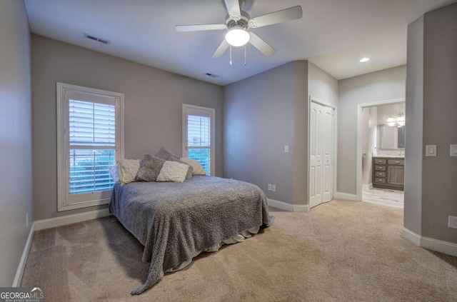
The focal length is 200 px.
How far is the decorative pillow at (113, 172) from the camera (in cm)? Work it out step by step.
Edges: (113, 164), (116, 183)
True size ≈ 29.8 cm
Size in the image = √((116 - 113)² + (183 - 164)²) = 19 px
Distance from the camera = focal length × true size / size in the image = 200 × 29.8 / 19 = 313.7 cm
